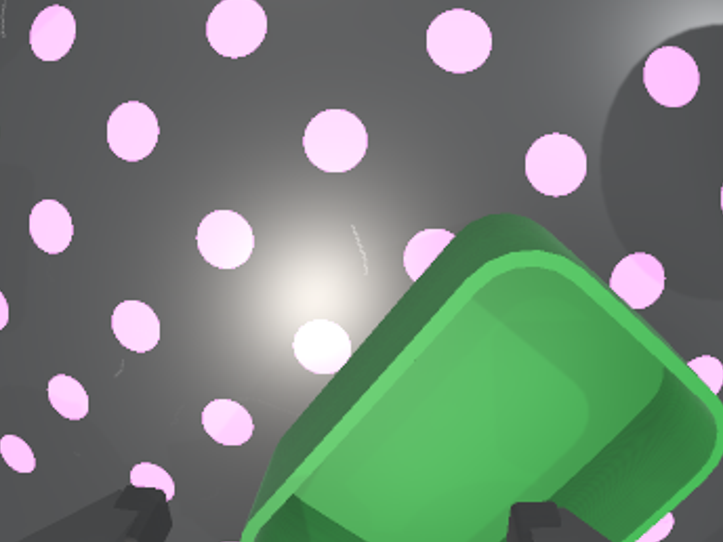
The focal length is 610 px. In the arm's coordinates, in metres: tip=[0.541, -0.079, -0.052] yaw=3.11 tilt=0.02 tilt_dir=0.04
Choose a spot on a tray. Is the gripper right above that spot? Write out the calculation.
Tray: pixel (476, 446)
Spot straight below the gripper: (352, 428)
Offset right in the image ≈ 0.037 m
Offset up in the image ≈ -0.032 m
Image right, in the arm's axes = (cos(yaw), sin(yaw)) = (cos(3.11), sin(3.11)) = (-1.000, 0.032)
Image up, in the arm's axes = (-sin(yaw), cos(yaw)) = (-0.032, -1.000)
Move = offset right × image right + offset up × image up = 0.037 × (-1.000, 0.032) + (-0.032) × (-0.032, -1.000) = (-0.036, 0.033) m
New position = tip + move = (0.541, -0.079) + (-0.036, 0.033) = (0.505, -0.046) m
Length of the move = √((-0.036)² + 0.033²) = 0.049 m
Lined up (within 0.02 m)? 0.049 ≥ 0.02, so no
